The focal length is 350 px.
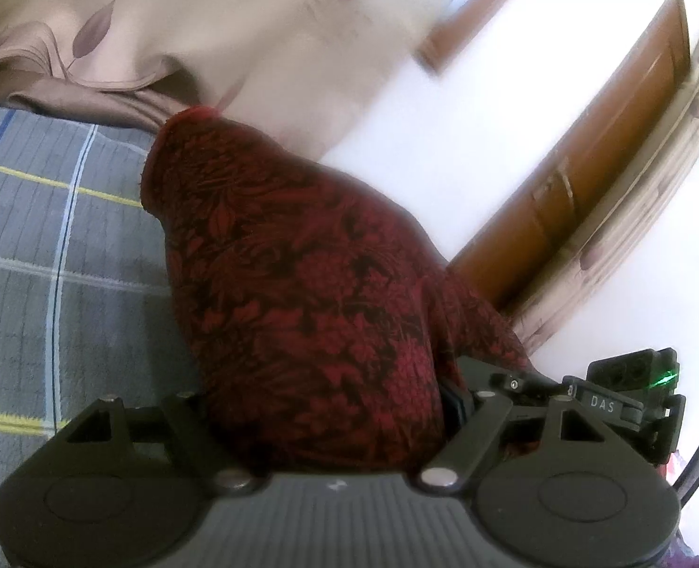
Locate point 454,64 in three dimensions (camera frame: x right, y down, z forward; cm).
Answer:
(20.7, -42.5, 55.9)

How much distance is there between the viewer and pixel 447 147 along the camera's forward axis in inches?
27.61

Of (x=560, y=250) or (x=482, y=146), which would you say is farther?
(x=560, y=250)

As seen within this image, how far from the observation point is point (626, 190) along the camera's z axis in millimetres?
952

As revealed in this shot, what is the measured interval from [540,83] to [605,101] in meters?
0.32

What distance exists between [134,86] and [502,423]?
46.6 centimetres

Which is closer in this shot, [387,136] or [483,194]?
[387,136]

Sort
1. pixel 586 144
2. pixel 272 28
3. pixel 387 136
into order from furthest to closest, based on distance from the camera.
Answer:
pixel 586 144 > pixel 387 136 > pixel 272 28

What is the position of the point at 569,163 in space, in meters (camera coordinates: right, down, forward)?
(0.656, -0.359, 0.843)

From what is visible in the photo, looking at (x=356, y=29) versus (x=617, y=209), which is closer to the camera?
(x=356, y=29)

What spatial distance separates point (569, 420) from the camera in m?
0.08

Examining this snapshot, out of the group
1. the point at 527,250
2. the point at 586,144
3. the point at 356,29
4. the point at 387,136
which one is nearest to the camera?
the point at 356,29

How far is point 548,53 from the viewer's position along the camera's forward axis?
23.11 inches

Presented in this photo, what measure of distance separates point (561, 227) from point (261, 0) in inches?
44.63

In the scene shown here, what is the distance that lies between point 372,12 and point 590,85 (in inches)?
27.28

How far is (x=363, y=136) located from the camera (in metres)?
0.61

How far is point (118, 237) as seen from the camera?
25.1cm

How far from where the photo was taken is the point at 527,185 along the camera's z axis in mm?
849

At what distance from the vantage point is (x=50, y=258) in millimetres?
182

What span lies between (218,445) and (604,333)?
163.9 centimetres

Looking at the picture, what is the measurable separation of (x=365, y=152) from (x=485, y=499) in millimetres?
655

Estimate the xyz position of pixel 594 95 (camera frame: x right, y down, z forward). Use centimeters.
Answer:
(69.8, -53.3, 69.8)

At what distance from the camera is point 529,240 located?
102.3 centimetres
